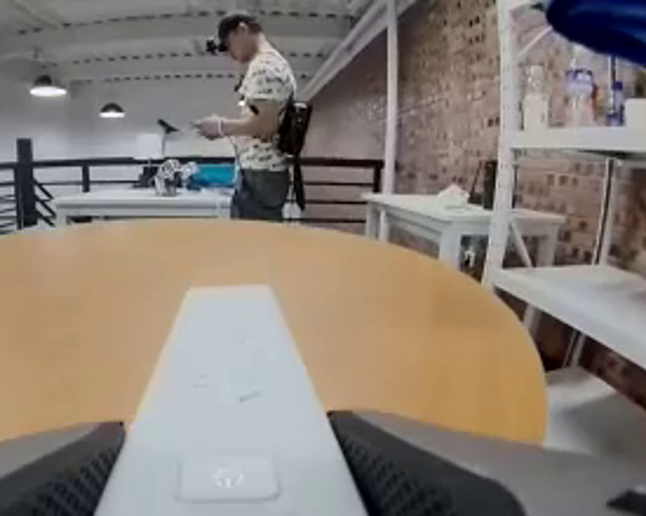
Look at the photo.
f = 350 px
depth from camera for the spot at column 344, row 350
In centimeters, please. 34.2
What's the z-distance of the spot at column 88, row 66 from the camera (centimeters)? 369.9
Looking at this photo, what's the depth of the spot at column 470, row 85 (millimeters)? 2291
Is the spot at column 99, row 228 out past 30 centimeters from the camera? Yes.
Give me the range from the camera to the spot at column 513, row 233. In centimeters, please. 120.0
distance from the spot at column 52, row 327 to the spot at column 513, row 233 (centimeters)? 129.8
